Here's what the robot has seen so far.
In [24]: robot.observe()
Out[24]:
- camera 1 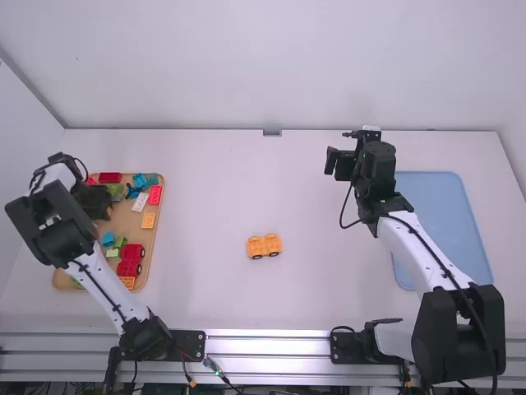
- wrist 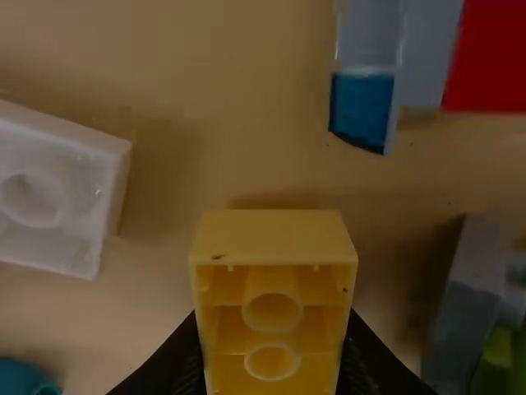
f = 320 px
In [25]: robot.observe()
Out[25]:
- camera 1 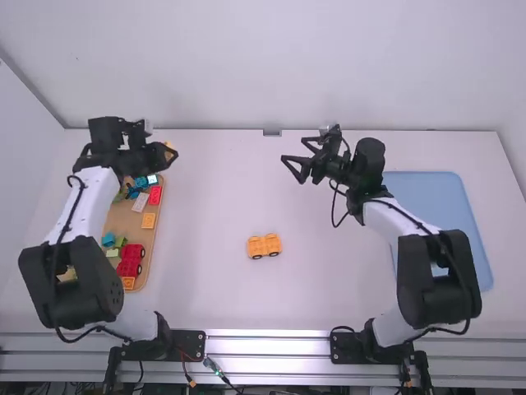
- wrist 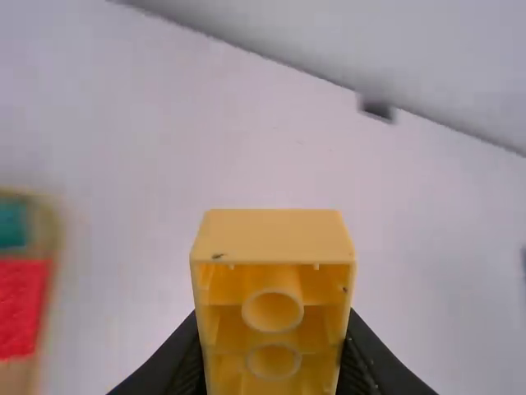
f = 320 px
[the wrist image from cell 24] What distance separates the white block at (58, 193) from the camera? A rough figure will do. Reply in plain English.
Estimated at 3 inches.

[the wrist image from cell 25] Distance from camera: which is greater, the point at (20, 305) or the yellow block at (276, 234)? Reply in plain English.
I think the point at (20, 305).

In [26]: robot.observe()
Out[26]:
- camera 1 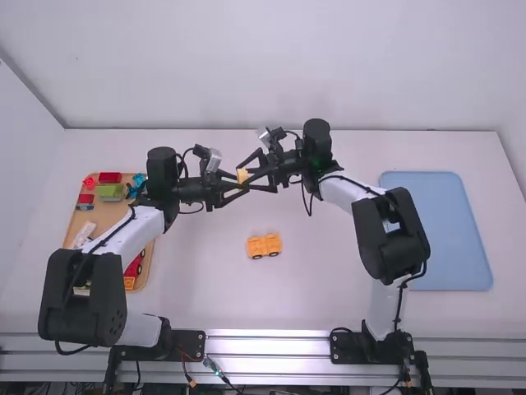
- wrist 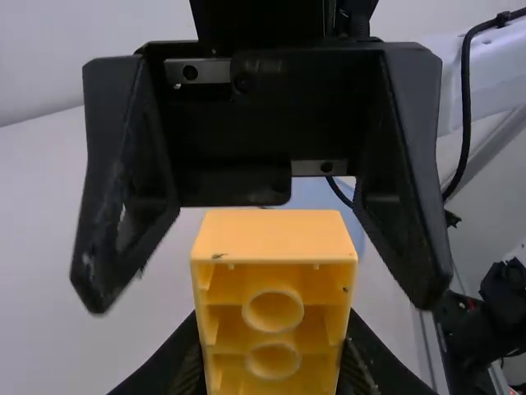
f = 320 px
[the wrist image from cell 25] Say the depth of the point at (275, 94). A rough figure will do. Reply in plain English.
About 15 inches.

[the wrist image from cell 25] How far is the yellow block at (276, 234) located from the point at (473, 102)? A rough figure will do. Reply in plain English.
~22 inches

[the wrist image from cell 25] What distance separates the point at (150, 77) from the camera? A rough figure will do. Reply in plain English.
Looks like 12 inches.

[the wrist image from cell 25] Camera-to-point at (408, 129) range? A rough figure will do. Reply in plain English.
That's 19 inches.

